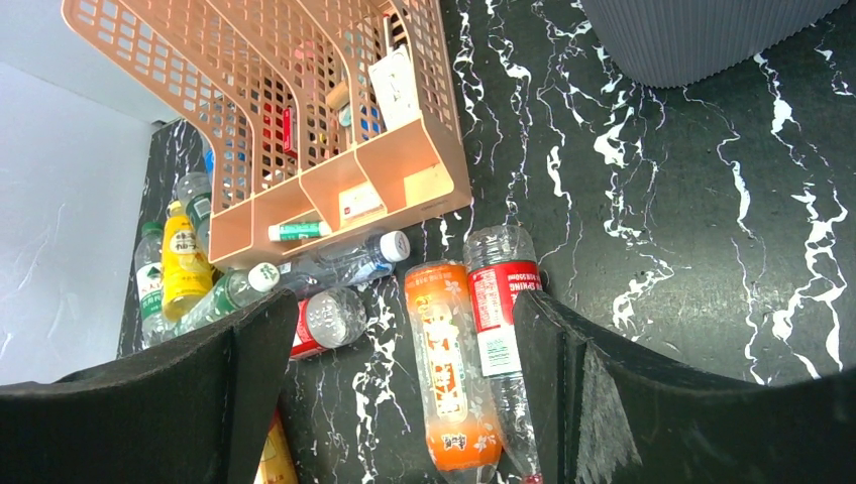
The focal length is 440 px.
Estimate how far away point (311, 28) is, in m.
0.593
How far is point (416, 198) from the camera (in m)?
0.502
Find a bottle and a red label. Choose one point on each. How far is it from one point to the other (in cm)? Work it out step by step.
Bottle: at (461, 434), depth ≈ 34.8 cm
Red label: at (498, 281), depth ≈ 36.3 cm
Gap in the image plane ≈ 12.4 cm
Depth gap = 36.3 - 34.8 = 1.5 cm
Straight-line distance = √(gap in the image plane² + depth gap²) = √(12.4² + 1.5²) = 12.5 cm
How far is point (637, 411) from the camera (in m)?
0.066
